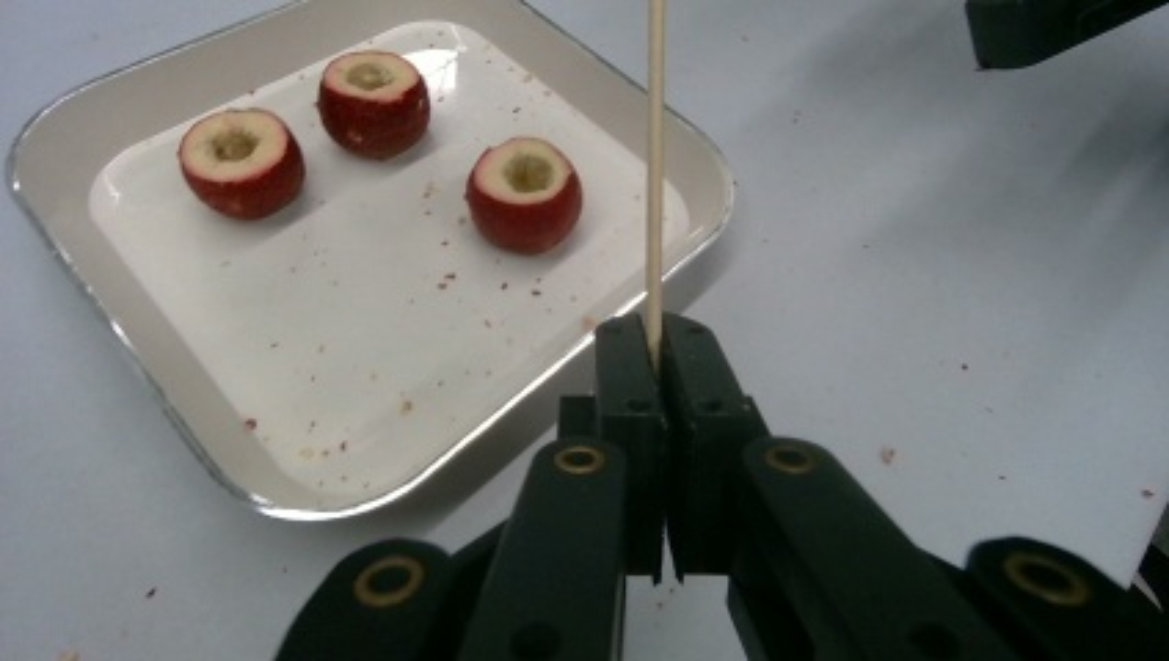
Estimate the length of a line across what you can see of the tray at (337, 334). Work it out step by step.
Real size ≈ 15.1 cm
Edge pixels: (138, 362), (588, 49)
Size in the image = √((588 - 138)² + (362 - 49)²) = 548 px
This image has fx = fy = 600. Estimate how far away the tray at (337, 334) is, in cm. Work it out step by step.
Depth = focal length · real size / size in the image = 600 · 15.1 / 548 = 16.5 cm
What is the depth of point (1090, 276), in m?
0.187
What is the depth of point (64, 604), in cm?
12.0
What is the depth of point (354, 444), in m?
0.138
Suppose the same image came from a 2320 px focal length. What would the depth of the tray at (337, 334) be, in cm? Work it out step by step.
Depth = focal length · real size / size in the image = 2320 · 15.1 / 548 = 63.9 cm
